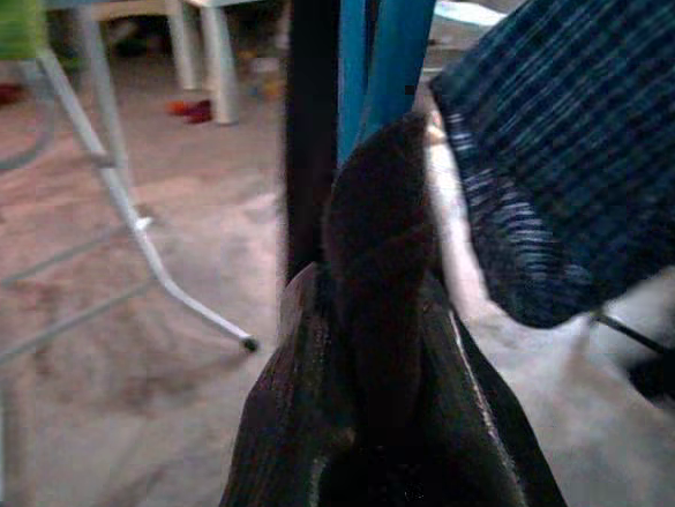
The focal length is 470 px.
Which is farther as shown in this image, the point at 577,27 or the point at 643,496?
the point at 643,496

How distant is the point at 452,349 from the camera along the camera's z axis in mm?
64

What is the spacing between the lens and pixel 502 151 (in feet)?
1.046

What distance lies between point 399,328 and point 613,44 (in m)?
0.286

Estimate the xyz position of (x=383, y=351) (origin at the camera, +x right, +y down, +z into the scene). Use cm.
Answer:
(0.6, 1.3, 6.1)

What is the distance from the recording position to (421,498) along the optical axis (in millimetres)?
57

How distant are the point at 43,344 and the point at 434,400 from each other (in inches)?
44.65

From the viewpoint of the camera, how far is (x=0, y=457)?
80.4 centimetres

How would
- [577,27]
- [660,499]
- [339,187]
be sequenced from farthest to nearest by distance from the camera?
1. [660,499]
2. [577,27]
3. [339,187]

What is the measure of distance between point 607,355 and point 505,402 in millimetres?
1027

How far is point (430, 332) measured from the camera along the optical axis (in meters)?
0.066

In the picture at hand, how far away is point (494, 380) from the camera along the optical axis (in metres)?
0.063

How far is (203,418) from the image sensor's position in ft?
2.771

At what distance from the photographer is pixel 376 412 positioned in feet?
0.199

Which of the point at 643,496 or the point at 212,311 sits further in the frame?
the point at 212,311

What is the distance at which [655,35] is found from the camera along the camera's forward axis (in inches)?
10.06

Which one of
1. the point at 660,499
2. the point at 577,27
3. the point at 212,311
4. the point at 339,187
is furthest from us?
the point at 212,311

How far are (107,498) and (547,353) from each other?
84.1 cm

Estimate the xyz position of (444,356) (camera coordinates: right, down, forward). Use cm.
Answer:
(1.5, 1.4, 6.4)

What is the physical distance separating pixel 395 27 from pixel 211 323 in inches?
39.48

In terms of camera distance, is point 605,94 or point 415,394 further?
point 605,94

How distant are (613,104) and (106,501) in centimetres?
87.5

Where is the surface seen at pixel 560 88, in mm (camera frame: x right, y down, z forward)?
(137, -101, 288)
